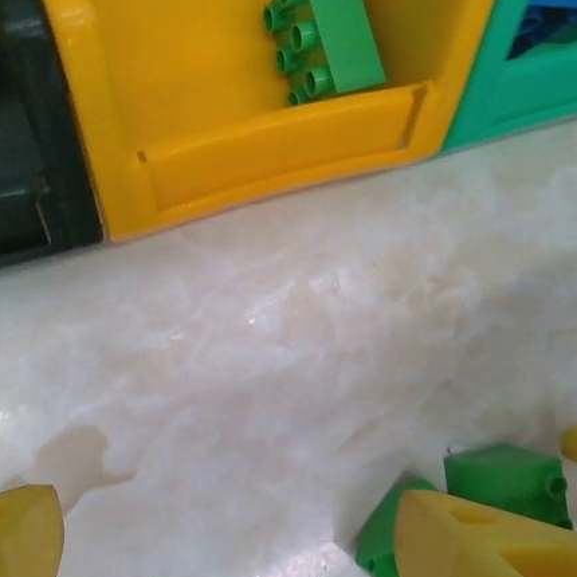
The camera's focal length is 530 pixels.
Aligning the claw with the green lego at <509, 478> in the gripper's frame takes 0.106 meters to the right and 0.068 meters down.
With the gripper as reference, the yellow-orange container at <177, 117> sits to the left.
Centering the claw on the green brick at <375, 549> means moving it 0.055 meters to the right and 0.090 meters down.
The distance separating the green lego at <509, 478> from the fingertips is 0.151 meters.
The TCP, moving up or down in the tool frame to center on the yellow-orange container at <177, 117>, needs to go 0.055 meters up.
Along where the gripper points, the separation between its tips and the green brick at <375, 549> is 0.070 meters.
